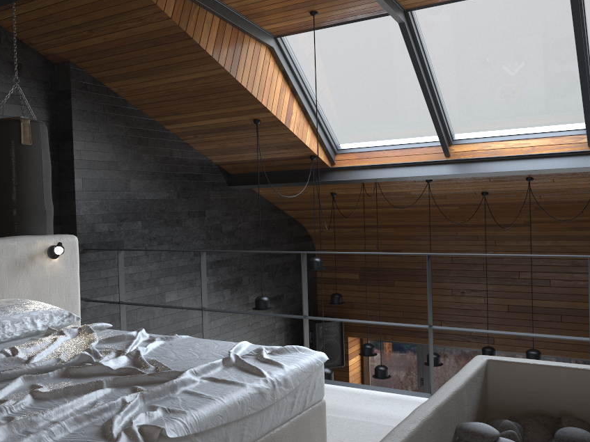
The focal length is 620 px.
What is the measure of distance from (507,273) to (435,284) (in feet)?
3.22

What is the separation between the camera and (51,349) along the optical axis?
273 cm

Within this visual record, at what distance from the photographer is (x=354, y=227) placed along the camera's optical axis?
8.94 metres

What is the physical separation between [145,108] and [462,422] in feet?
16.1

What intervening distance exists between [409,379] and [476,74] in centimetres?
529

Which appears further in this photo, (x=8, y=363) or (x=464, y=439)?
(x=8, y=363)

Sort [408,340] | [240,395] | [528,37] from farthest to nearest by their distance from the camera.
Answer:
1. [408,340]
2. [528,37]
3. [240,395]

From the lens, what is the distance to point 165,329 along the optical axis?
21.6 ft

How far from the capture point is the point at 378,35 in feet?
18.7

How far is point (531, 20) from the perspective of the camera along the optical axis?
5130 millimetres

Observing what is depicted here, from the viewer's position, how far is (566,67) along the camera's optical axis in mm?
5390

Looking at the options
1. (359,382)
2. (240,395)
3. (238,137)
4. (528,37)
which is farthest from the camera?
(359,382)

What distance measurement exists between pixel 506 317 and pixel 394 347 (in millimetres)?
1928

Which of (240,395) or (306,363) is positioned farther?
(306,363)

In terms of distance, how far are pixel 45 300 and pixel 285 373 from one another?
2012mm

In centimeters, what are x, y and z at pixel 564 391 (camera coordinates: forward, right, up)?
(247, 106, -67)

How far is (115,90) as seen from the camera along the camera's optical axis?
5.97 metres

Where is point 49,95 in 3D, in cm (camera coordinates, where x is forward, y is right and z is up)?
(558, -225, 116)

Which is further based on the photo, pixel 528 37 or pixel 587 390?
pixel 528 37

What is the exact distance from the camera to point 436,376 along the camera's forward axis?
30.3 feet

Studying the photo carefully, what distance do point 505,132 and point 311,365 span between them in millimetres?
4422

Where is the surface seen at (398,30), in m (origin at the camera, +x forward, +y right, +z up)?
(5.59, 0.93, 1.71)

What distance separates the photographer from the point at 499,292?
828cm
